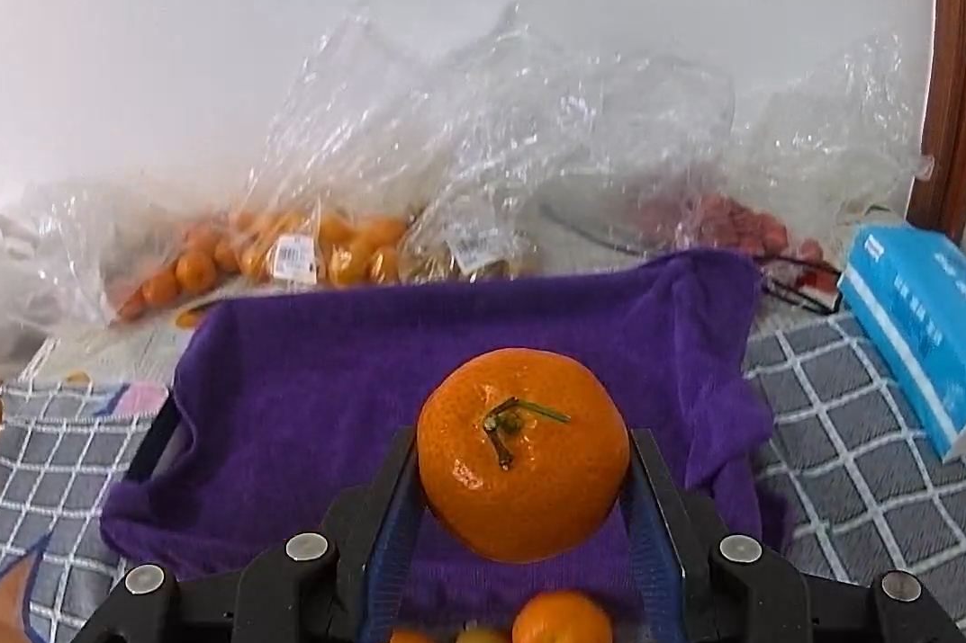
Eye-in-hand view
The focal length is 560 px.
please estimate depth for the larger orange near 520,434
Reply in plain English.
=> Estimated at 9.6 cm.
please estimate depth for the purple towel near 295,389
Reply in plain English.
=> Estimated at 33.9 cm.
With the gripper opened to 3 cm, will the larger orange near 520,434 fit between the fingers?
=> no
